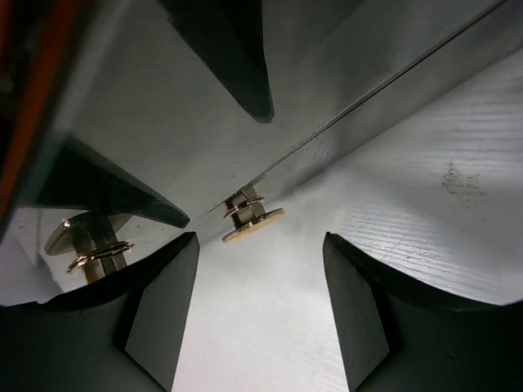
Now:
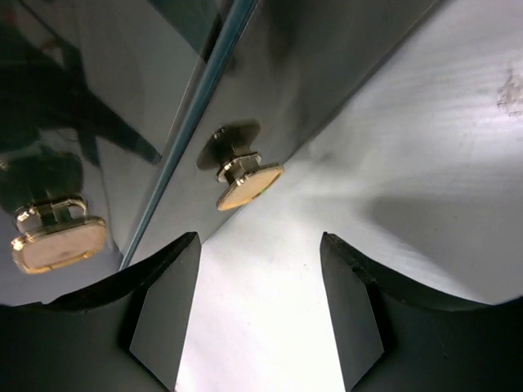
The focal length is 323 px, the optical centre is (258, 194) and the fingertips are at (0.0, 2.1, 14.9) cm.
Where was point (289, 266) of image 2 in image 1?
[265, 290]
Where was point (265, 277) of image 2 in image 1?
[239, 299]
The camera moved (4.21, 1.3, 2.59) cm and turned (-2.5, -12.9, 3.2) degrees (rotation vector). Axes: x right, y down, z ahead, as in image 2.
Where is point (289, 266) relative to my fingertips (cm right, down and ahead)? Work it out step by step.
In image 1: (265, 290)
Lens distortion: small
Without the rotation = (265, 290) rotated by (2.5, 12.9, -3.2) degrees = (344, 275)
Shift in x = 344 − 289 = 55 px
Pixels from centre = 344 − 258 = 86 px
Depth = (focal length × move right − pixels from centre × move ahead) ÷ shift = (323 × 4.21 − 86 × 2.59) ÷ 55 = (1359.83 − 222.74) ÷ 55 = 1137.09 ÷ 55 = 20.7 cm
Right of the camera = (x − centre x) × depth ÷ focal length = (289 − 258) × 20.7 ÷ 323 = 2.0 cm
Down from the camera = (y − centre y) × depth ÷ focal length = (266 − 194) × 20.7 ÷ 323 = 4.6 cm
From the fingertips = (right, down, depth) − fingertips = (2.0, 4.6, 20.7) − (0.0, 2.1, 14.9) = (2.0, 2.5, 5.8) cm
Between the fingers? no
